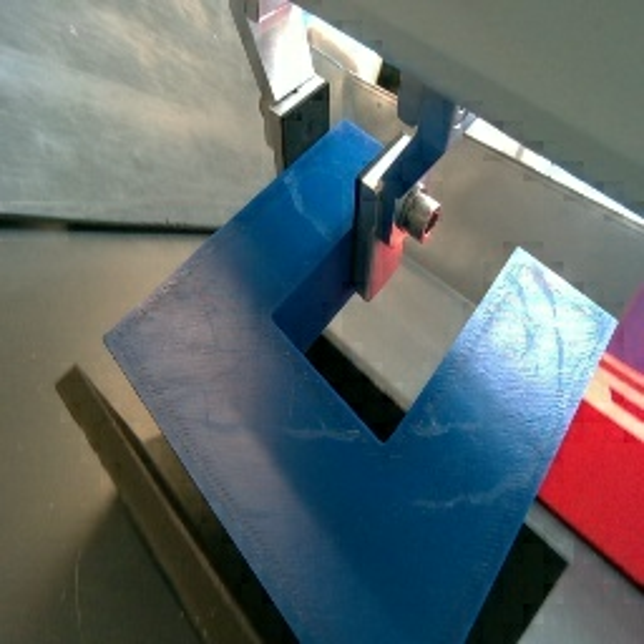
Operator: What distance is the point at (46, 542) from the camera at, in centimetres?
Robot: The camera is 10.8 cm from the point at (46, 542).
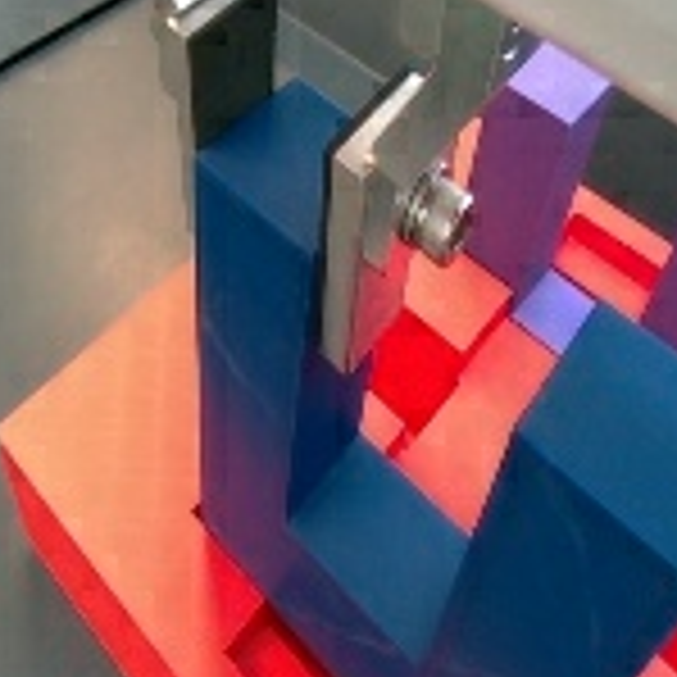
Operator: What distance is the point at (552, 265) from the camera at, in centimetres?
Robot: The camera is 30.1 cm from the point at (552, 265).
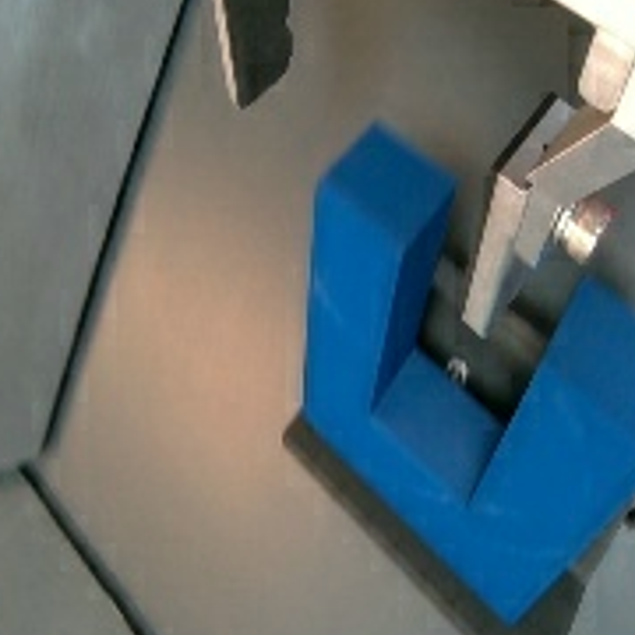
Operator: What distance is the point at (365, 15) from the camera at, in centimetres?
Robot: The camera is 24.4 cm from the point at (365, 15).
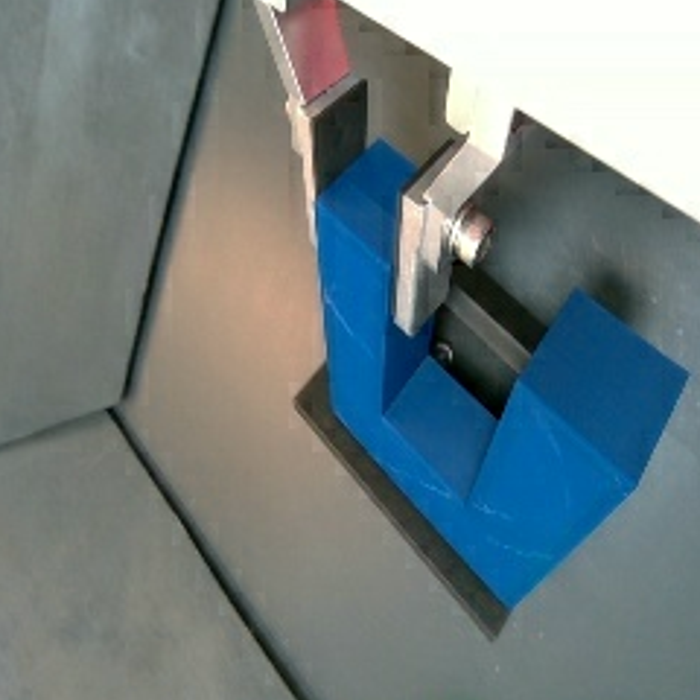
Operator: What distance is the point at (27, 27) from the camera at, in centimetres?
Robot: The camera is 24.9 cm from the point at (27, 27).
